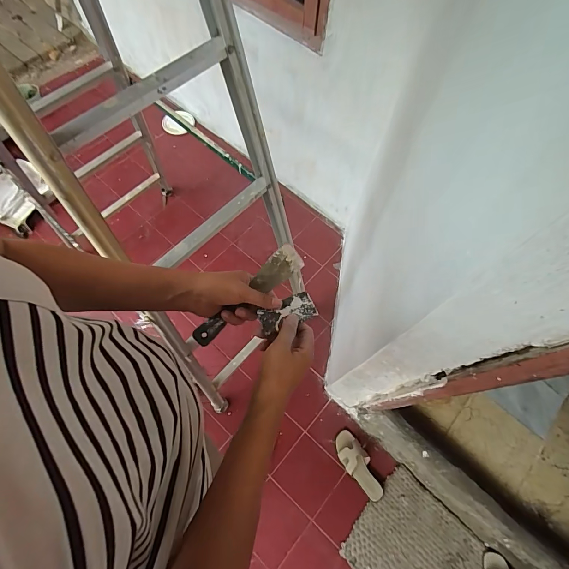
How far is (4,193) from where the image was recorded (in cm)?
183.5

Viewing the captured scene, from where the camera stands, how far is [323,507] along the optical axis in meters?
1.203

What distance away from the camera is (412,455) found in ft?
4.085

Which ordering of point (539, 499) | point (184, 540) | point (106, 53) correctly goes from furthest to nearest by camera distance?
point (539, 499) → point (106, 53) → point (184, 540)

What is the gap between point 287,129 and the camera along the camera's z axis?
1565 mm

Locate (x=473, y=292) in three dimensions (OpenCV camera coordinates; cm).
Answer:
(23.7, 1.0, 42.1)

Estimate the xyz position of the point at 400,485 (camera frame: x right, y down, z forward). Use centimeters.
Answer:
(43.0, 74.3, 125.0)

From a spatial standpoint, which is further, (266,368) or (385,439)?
(385,439)

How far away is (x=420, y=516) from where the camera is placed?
122.1 cm

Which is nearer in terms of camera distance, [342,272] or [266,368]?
[266,368]

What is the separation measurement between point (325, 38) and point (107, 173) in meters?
1.385

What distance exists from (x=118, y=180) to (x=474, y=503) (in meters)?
2.170

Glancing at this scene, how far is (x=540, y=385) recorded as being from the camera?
4.756 ft

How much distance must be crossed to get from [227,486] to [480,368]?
0.416 meters

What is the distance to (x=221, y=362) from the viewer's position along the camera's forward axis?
4.723ft

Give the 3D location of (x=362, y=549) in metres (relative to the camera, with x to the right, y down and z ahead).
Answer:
(0.267, 0.913, 1.165)

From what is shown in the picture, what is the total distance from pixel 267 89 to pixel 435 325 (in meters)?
1.323

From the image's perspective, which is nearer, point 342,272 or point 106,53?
point 106,53

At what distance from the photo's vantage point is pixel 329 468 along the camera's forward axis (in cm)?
126.2

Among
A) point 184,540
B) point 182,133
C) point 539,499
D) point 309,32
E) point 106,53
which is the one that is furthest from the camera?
point 182,133

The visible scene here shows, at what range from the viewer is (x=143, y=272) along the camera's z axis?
45.0 centimetres

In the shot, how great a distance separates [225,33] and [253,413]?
1.917 feet

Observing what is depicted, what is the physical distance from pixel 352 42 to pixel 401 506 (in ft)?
5.248
